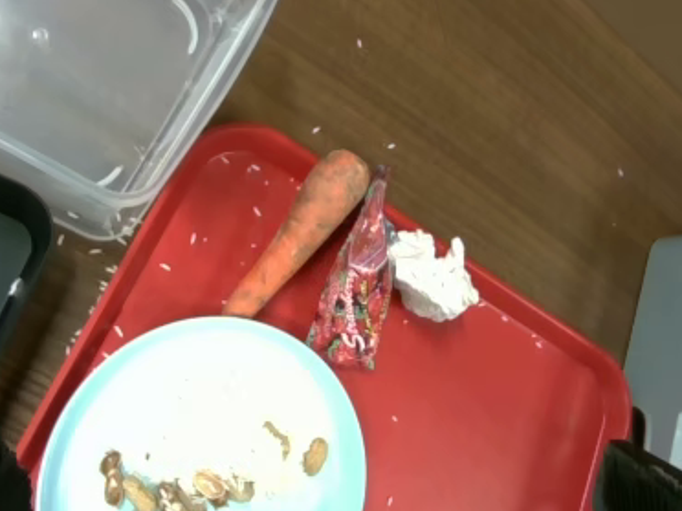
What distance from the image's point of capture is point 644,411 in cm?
48.4

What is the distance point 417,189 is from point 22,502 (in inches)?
14.92

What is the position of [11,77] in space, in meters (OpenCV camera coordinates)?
(-0.184, -0.099, 0.322)

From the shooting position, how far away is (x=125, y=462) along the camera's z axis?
313mm

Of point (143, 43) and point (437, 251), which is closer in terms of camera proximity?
point (143, 43)

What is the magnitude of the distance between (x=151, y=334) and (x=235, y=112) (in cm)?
15.6

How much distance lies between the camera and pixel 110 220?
1.080ft

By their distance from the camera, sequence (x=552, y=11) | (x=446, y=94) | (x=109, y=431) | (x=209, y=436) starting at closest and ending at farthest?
(x=109, y=431), (x=209, y=436), (x=446, y=94), (x=552, y=11)

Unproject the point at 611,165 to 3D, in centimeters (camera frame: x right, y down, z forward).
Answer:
(24.5, -8.2, 55.3)

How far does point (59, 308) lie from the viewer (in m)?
0.32

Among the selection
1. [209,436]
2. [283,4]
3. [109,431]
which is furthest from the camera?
[283,4]

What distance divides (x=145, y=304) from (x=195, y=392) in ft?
0.19

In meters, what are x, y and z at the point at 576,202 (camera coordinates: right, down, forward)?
(0.203, -0.046, 0.524)

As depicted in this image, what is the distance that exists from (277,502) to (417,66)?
1.079ft

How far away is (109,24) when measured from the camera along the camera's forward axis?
0.35m

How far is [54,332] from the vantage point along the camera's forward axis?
31.2 cm

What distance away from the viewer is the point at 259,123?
0.39 meters

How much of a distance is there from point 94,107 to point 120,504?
223 millimetres

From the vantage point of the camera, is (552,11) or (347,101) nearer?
(347,101)

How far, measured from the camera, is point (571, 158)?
529mm

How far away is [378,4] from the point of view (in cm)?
45.6

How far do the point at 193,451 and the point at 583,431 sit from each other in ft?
1.04
